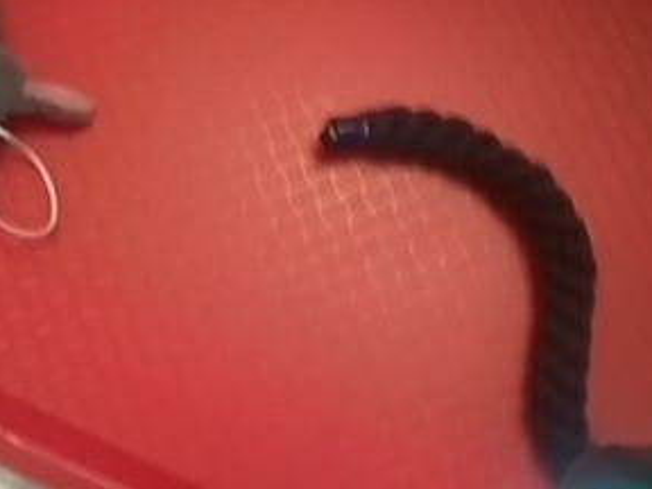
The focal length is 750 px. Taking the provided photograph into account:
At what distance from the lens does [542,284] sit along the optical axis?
256 millimetres

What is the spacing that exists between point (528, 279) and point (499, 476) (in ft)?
0.218

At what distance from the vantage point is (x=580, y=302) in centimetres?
24.6

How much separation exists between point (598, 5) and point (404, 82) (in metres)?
0.080

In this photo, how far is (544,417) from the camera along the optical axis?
0.806 ft

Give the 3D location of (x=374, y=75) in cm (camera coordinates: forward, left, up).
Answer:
(26.8, -1.7, 6.0)

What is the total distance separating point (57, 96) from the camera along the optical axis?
0.798 ft

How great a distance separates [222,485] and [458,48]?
172mm

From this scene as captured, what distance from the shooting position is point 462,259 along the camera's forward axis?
0.260 m

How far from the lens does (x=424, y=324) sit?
256mm

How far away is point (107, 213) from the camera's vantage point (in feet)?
0.821

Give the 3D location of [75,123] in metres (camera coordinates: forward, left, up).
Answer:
(0.251, 0.086, 0.042)

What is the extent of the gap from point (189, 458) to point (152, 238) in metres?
0.074

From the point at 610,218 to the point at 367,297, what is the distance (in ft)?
0.296

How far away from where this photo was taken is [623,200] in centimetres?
27.0

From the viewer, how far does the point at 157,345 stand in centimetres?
24.5

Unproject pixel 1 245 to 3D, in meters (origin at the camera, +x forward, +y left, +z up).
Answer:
(0.245, 0.110, 0.000)

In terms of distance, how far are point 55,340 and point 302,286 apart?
0.085 m
